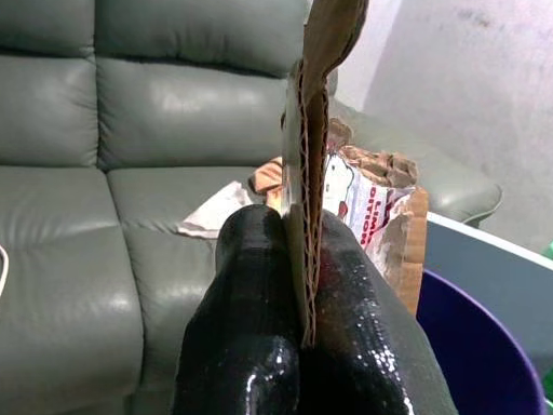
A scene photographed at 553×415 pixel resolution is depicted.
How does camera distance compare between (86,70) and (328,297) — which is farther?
(86,70)

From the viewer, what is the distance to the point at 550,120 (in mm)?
1183

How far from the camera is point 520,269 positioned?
0.60 metres

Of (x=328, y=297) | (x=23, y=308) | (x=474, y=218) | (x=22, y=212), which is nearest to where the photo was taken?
(x=328, y=297)

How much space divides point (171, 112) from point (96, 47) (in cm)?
21.9

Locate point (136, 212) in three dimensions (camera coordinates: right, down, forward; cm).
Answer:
(-27.0, 0.9, 83.8)

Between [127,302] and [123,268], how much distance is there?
68mm

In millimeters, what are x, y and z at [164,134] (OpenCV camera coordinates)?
(-261, -171, 1010)

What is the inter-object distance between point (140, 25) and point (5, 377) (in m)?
0.75

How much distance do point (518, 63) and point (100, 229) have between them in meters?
1.19

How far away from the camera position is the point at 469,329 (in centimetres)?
56.7

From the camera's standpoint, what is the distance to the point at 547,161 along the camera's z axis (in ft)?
3.92

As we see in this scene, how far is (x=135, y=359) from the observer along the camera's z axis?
64.8 cm

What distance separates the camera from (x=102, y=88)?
0.97 m

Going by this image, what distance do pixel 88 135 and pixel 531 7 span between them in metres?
1.22

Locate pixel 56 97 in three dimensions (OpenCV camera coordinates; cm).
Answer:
(-47.3, -23.6, 91.3)

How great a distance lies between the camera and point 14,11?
84.1 centimetres

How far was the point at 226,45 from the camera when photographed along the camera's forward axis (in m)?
1.06

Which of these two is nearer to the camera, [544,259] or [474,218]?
[544,259]

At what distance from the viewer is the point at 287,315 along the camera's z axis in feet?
0.20

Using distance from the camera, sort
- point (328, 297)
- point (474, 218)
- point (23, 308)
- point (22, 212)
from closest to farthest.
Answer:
point (328, 297)
point (23, 308)
point (22, 212)
point (474, 218)

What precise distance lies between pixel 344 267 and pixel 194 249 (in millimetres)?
734

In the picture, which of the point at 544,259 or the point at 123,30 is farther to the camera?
the point at 123,30
